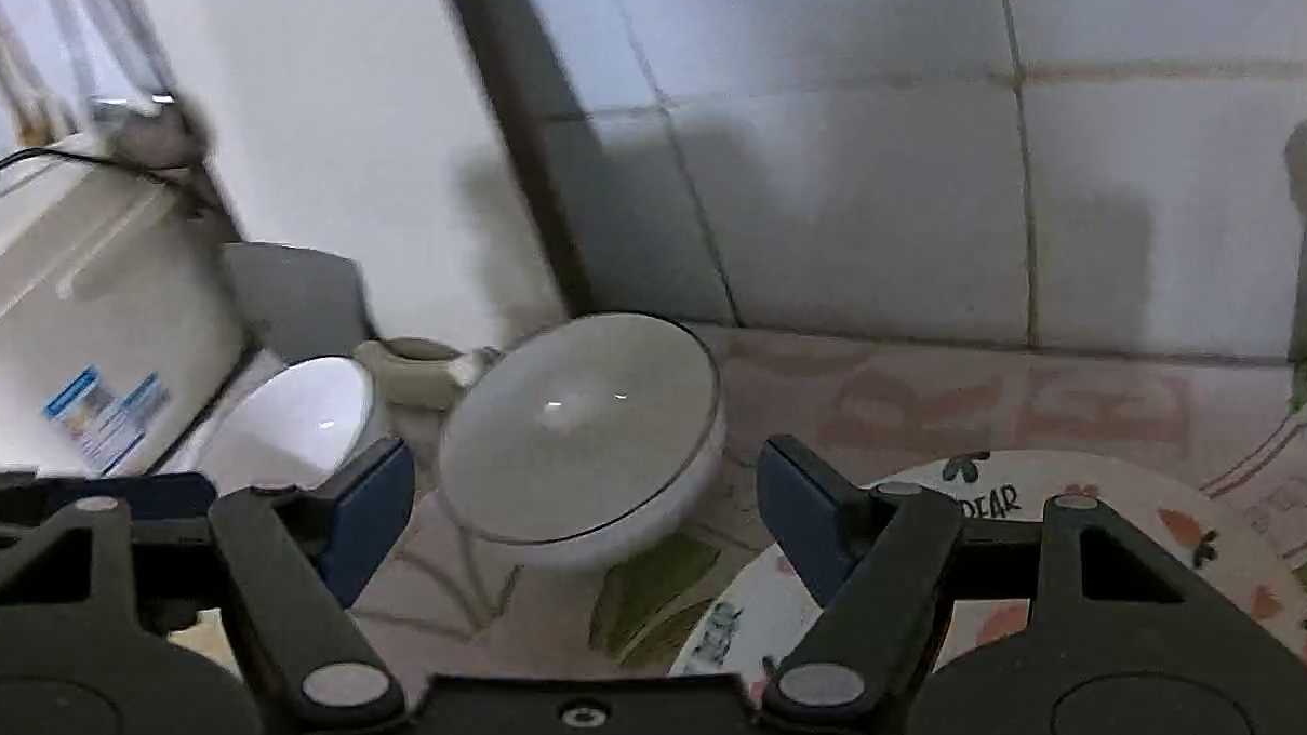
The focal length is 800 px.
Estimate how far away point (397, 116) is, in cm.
37.2
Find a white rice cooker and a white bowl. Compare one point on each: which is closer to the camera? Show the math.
White rice cooker: pixel (67, 325), depth ≈ 44.3 cm
White bowl: pixel (602, 423), depth ≈ 33.2 cm
Comparison: 33.2 < 44.3
Answer: white bowl
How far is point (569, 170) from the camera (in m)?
0.40
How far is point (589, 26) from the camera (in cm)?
34.1
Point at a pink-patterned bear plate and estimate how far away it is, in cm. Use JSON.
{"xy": [758, 618], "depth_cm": 22.2}
